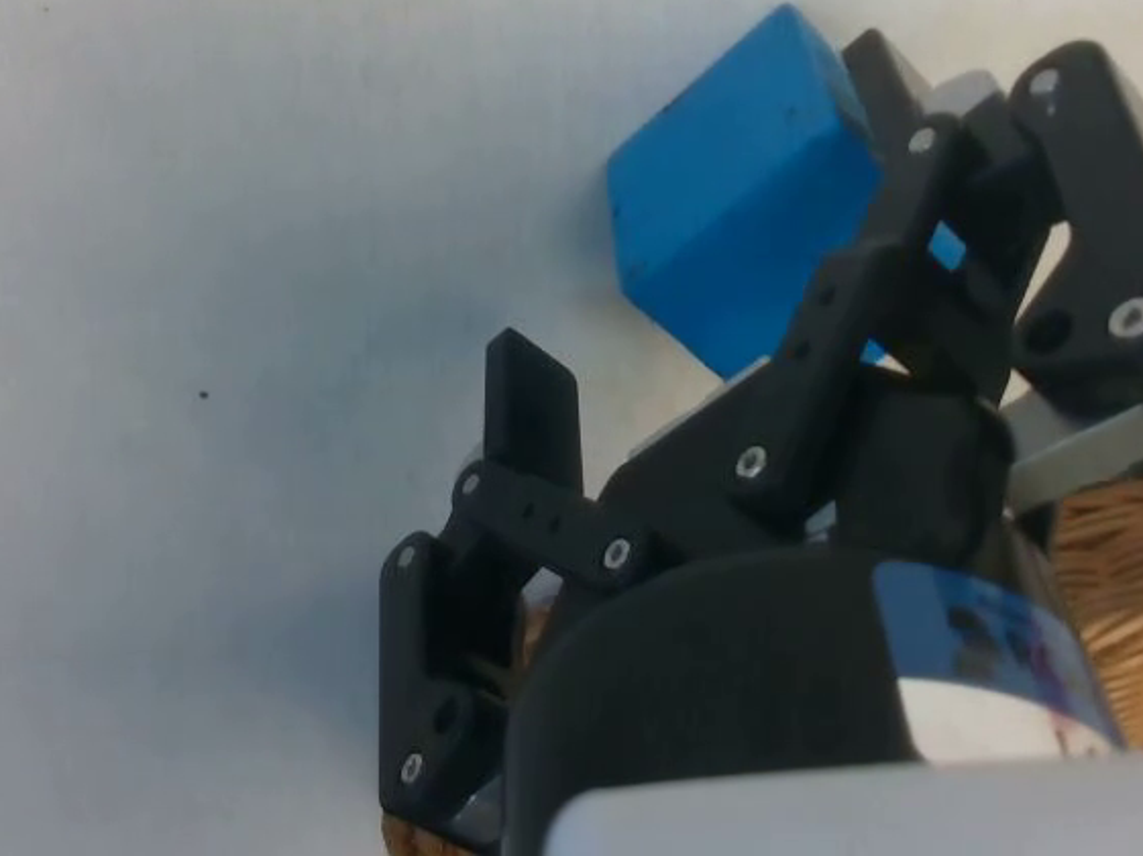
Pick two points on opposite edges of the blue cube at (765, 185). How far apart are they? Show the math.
True size ≈ 5.3 cm
Opposite edges: (634, 302), (860, 102)
Size in the image = √((860 - 634)² + (302 - 102)²) = 302 px
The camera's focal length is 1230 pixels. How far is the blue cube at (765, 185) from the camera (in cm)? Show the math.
Distance from the camera = focal length × true size / size in the image = 1230 × 5.3 / 302 = 21.6 cm
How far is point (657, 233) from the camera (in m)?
0.231
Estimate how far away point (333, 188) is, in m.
0.272
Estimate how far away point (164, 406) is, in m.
0.311
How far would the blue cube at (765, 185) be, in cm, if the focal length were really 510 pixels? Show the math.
Distance from the camera = focal length × true size / size in the image = 510 × 5.3 / 302 = 9.0 cm
